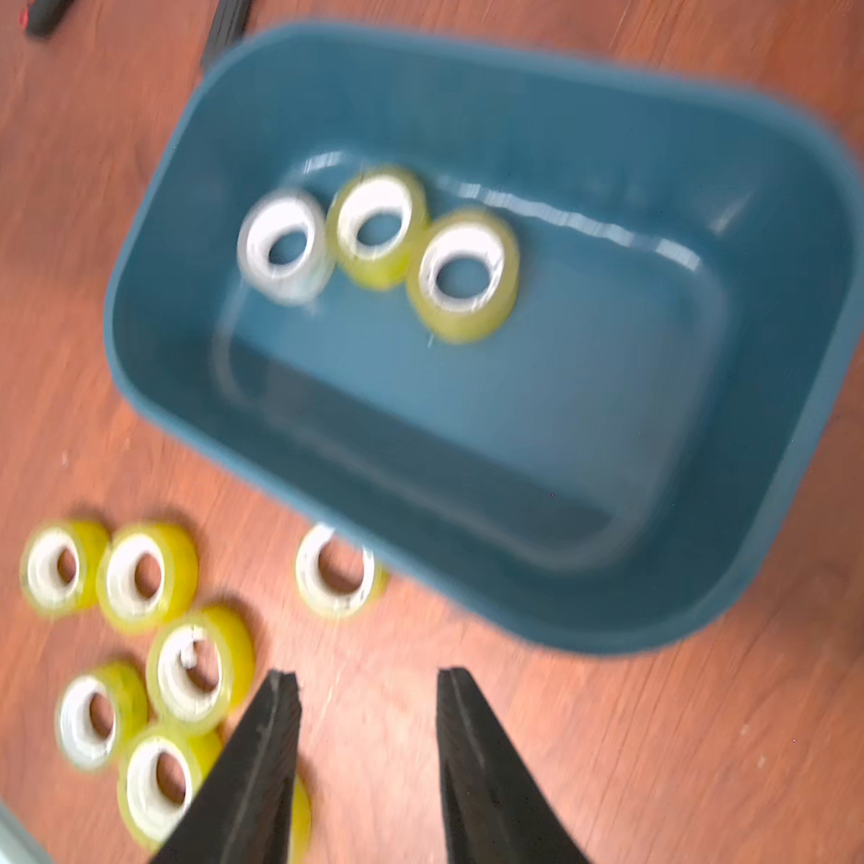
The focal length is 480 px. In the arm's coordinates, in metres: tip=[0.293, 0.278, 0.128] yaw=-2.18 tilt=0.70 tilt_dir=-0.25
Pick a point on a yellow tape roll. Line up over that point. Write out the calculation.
Yellow tape roll: at (88, 748)
Going straight down, the gripper lands at: (457, 606)
Error right in the image ≈ -0.184 m
Error up in the image ≈ -0.071 m
Image right, in the arm's axes = (cos(yaw), sin(yaw)) = (cos(-2.18), sin(-2.18)) = (-0.572, -0.820)
Image up, in the arm's axes = (-sin(yaw), cos(yaw)) = (0.820, -0.572)
Move = error right × image right + error up × image up = -0.184 × (-0.572, -0.820) + (-0.071) × (0.820, -0.572) = (0.047, 0.191) m
New position = tip + move = (0.293, 0.278) + (0.047, 0.191) = (0.340, 0.469) m
Distance to move = √(0.047² + 0.191²) = 0.197 m
Lined up before moving (within 0.02 m)? 0.197 ≥ 0.02, so no
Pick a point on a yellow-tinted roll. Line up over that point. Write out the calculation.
Yellow-tinted roll: at (194, 709)
Going straight down, the gripper lands at: (457, 606)
Error right in the image ≈ -0.122 m
Error up in the image ≈ -0.047 m
Image right, in the arm's axes = (cos(yaw), sin(yaw)) = (cos(-2.18), sin(-2.18)) = (-0.572, -0.820)
Image up, in the arm's axes = (-sin(yaw), cos(yaw)) = (0.820, -0.572)
Move = error right × image right + error up × image up = -0.122 × (-0.572, -0.820) + (-0.047) × (0.820, -0.572) = (0.031, 0.127) m
New position = tip + move = (0.293, 0.278) + (0.031, 0.127) = (0.324, 0.405) m
Distance to move = √(0.031² + 0.127²) = 0.131 m
Lined up before moving (within 0.02 m)? 0.131 ≥ 0.02, so no
